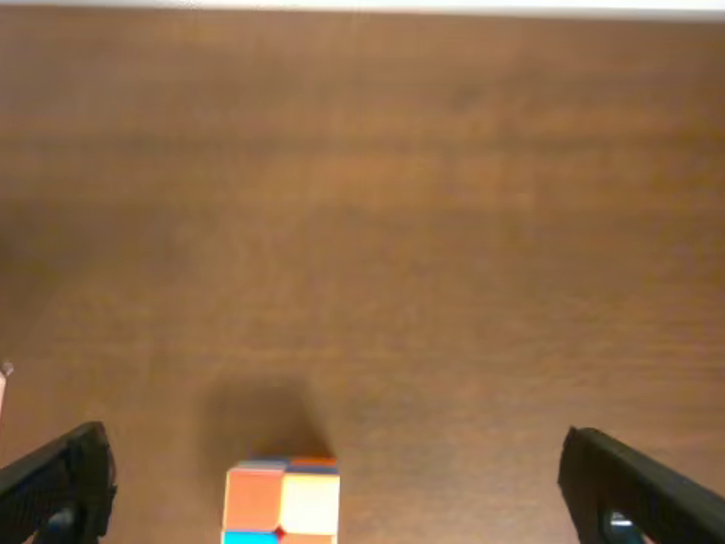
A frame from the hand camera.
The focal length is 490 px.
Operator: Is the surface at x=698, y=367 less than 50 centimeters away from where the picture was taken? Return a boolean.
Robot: True
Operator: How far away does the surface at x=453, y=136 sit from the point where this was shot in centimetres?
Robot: Approx. 31.7 centimeters
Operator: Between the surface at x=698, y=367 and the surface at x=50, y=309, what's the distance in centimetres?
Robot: Approx. 37.9 centimeters
